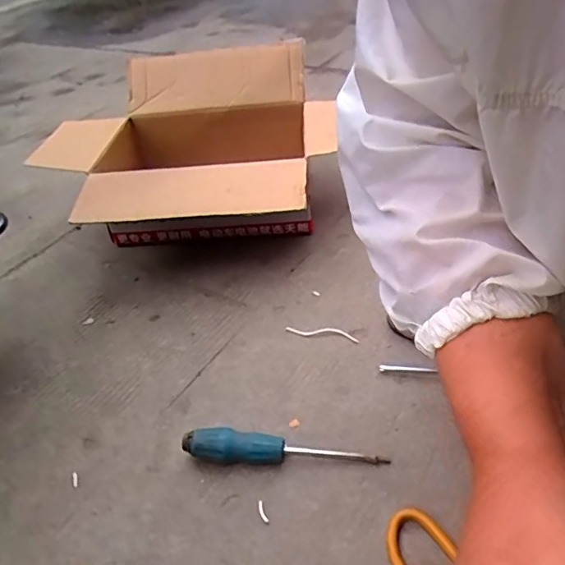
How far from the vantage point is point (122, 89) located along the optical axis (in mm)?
1340

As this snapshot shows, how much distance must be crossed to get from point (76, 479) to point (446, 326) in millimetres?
400

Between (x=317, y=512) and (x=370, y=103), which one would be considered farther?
(x=317, y=512)

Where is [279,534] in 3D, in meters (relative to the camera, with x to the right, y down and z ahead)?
(-0.002, 0.217, 0.428)

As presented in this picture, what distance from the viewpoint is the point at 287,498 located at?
17.69 inches

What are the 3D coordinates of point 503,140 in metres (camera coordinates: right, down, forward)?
(0.100, -0.064, 0.225)

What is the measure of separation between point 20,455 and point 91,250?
13.20 inches

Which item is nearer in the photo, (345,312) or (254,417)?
(254,417)

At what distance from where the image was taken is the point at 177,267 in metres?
0.725

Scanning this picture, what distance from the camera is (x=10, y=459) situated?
0.511 metres

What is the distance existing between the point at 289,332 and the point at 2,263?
46.1cm

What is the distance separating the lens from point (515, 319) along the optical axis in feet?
0.805

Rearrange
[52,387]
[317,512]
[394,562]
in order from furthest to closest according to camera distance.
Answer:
[52,387]
[317,512]
[394,562]

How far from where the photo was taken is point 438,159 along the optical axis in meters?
0.279

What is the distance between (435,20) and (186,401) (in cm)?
44.4

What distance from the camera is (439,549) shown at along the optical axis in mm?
409

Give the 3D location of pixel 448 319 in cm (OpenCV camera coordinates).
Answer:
(8.6, 1.9, 25.6)

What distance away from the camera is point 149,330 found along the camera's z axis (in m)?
0.624

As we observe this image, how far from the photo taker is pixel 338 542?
0.417m

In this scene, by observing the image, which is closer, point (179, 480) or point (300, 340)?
point (179, 480)

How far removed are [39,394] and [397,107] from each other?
1.646ft

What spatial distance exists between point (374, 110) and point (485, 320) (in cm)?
14.5

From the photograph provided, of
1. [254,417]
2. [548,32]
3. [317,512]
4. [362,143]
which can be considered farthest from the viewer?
[254,417]
